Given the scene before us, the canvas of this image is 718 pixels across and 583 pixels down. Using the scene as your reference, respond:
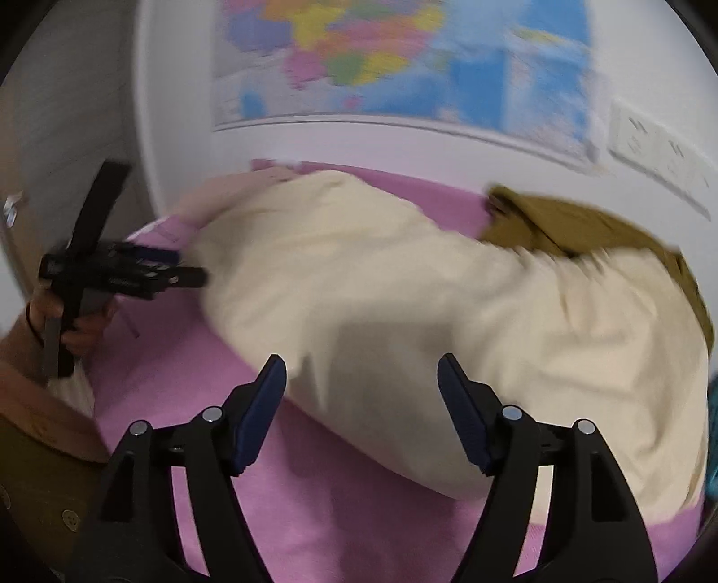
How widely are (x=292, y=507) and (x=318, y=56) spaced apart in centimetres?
65.4

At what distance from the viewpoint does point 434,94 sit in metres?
0.329

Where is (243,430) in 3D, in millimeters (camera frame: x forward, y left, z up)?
(66, 33, -39)

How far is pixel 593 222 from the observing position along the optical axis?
0.281 m

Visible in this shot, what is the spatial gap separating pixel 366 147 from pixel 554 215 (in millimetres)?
322

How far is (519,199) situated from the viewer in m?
0.306

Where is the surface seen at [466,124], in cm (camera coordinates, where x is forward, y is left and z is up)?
(33.0, -15.5, 24.5)

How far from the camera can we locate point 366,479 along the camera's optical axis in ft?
0.451

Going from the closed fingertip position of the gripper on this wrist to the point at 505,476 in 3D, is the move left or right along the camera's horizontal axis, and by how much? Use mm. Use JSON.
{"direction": "right", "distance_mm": 32}

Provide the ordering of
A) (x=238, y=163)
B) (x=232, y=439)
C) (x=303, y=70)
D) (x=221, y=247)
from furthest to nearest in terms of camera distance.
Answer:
(x=238, y=163), (x=303, y=70), (x=221, y=247), (x=232, y=439)

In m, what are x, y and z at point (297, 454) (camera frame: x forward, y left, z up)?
(0.150, 0.039, -0.101)

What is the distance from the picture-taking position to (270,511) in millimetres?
119

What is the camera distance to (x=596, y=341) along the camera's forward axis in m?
0.154

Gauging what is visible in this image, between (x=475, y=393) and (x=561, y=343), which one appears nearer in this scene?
(x=475, y=393)

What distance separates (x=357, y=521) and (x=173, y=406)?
0.157 metres

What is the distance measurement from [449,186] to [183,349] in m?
0.400

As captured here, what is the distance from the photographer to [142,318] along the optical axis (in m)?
0.230

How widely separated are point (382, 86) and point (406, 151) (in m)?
0.130

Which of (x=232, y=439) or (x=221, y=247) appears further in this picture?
(x=221, y=247)

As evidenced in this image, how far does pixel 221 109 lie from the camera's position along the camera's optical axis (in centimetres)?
60.6

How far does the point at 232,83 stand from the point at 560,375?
0.885 metres

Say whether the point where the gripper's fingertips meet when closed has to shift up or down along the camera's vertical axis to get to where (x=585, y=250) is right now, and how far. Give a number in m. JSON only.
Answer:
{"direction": "up", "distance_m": 0.081}

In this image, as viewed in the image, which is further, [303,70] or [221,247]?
[303,70]

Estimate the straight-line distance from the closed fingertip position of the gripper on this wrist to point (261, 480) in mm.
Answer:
100

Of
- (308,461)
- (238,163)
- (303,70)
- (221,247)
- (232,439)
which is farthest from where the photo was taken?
(238,163)

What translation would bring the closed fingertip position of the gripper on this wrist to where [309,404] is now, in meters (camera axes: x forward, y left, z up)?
(0.027, 0.031, -0.031)

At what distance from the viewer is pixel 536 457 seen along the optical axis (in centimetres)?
5.0
